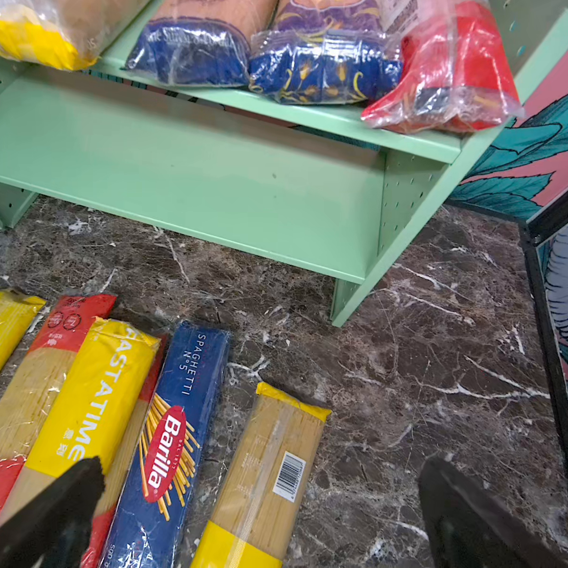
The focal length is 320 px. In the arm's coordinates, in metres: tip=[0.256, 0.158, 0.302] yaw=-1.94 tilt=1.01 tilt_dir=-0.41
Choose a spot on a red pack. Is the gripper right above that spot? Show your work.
Red pack: pixel (460, 95)
Going straight down, the gripper lands at: (238, 491)
Gap right in the image ≈ 0.103 m
Gap up in the image ≈ 0.158 m
Image right, in the arm's axes = (cos(yaw), sin(yaw)) = (cos(-1.94), sin(-1.94)) = (-0.361, -0.933)
Image up, in the arm's axes = (-sin(yaw), cos(yaw)) = (0.933, -0.361)
Move = gap right × image right + gap up × image up = 0.103 × (-0.361, -0.933) + 0.158 × (0.933, -0.361) = (0.110, -0.153) m
New position = tip + move = (0.256, 0.158) + (0.110, -0.153) = (0.366, 0.005) m
Distance to move = √(0.110² + (-0.153)²) = 0.188 m
Lined up (within 0.02 m)? 0.188 ≥ 0.02, so no
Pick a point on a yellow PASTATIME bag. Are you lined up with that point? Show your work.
Yellow PASTATIME bag: pixel (84, 427)
Going straight down, the gripper lands at: (238, 491)
Gap right in the image ≈ -0.146 m
Gap up in the image ≈ 0.048 m
Image right, in the arm's axes = (cos(yaw), sin(yaw)) = (cos(-1.94), sin(-1.94)) = (-0.361, -0.933)
Image up, in the arm's axes = (-sin(yaw), cos(yaw)) = (0.933, -0.361)
Move = gap right × image right + gap up × image up = -0.146 × (-0.361, -0.933) + 0.048 × (0.933, -0.361) = (0.097, 0.119) m
New position = tip + move = (0.256, 0.158) + (0.097, 0.119) = (0.353, 0.277) m
Distance to move = √(0.097² + 0.119²) = 0.154 m
Lined up (within 0.02 m)? 0.154 ≥ 0.02, so no
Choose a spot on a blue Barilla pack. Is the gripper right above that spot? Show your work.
Blue Barilla pack: pixel (145, 535)
Going straight down, the gripper lands at: (238, 491)
Gap right in the image ≈ -0.083 m
Gap up in the image ≈ -0.032 m
Image right, in the arm's axes = (cos(yaw), sin(yaw)) = (cos(-1.94), sin(-1.94)) = (-0.361, -0.933)
Image up, in the arm's axes = (-sin(yaw), cos(yaw)) = (0.933, -0.361)
Move = gap right × image right + gap up × image up = -0.083 × (-0.361, -0.933) + (-0.032) × (0.933, -0.361) = (0.000, 0.089) m
New position = tip + move = (0.256, 0.158) + (0.000, 0.089) = (0.256, 0.247) m
Distance to move = √(0.000² + 0.089²) = 0.089 m
Lined up (within 0.02 m)? 0.089 ≥ 0.02, so no
